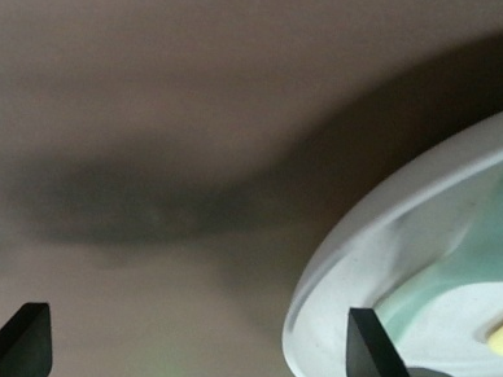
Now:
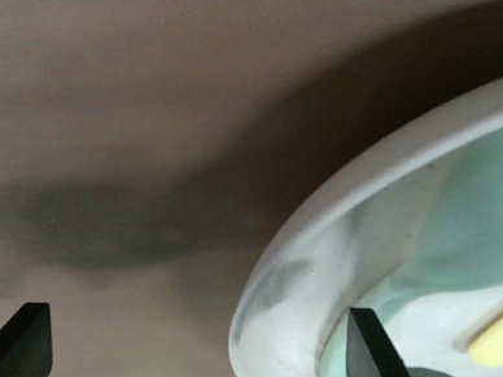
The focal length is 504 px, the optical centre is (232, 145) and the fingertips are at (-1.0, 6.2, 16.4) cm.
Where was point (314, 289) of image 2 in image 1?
[354, 277]
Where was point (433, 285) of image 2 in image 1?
[466, 277]
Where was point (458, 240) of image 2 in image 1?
[500, 236]
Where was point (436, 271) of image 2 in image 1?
[474, 264]
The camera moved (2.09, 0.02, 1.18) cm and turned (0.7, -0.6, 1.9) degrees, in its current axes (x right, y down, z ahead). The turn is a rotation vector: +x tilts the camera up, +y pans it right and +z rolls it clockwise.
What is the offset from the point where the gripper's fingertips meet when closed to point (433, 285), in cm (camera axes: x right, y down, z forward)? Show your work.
In image 1: (466, 277)
Lens distortion: small
Corrected for the turn = (466, 277) rotated by (-0.7, 0.6, -1.9) degrees = (478, 276)
Parallax in x = 478 - 433 = 45 px
Pixels from centre = 478 - 232 = 246 px
Depth = (focal length * move right - pixels from centre * move ahead) / parallax = (504 * 2.09 - 246 * 1.18) / 45 = (1053.36 - 290.28) / 45 = 763.08 / 45 = 17.0 cm
Right of the camera = (x - centre x) * depth / focal length = (433 - 232) * 17.0 / 504 = 6.8 cm
Down from the camera = (y - centre y) * depth / focal length = (285 - 145) * 17.0 / 504 = 4.7 cm
From the fingertips = (right, down, depth) - fingertips = (6.8, 4.7, 17.0) - (-1.0, 6.2, 16.4) = (7.8, -1.5, 0.6) cm
Would closing now pinch that exact spot? no
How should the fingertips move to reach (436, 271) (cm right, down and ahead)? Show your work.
In image 1: (474, 264)
Lens distortion: small
Corrected for the turn = (474, 264) rotated by (-0.7, 0.6, -1.9) degrees = (485, 263)
Parallax in x = 485 - 436 = 49 px
Pixels from centre = 485 - 232 = 253 px
Depth = (focal length * move right - pixels from centre * move ahead) / parallax = (504 * 2.09 - 253 * 1.18) / 49 = (1053.36 - 298.54) / 49 = 754.82 / 49 = 15.4 cm
Right of the camera = (x - centre x) * depth / focal length = (436 - 232) * 15.4 / 504 = 6.2 cm
Down from the camera = (y - centre y) * depth / focal length = (271 - 145) * 15.4 / 504 = 3.9 cm
From the fingertips = (right, down, depth) - fingertips = (6.2, 3.9, 15.4) - (-1.0, 6.2, 16.4) = (7.2, -2.3, -1.0) cm
Would closing now pinch that exact spot? no
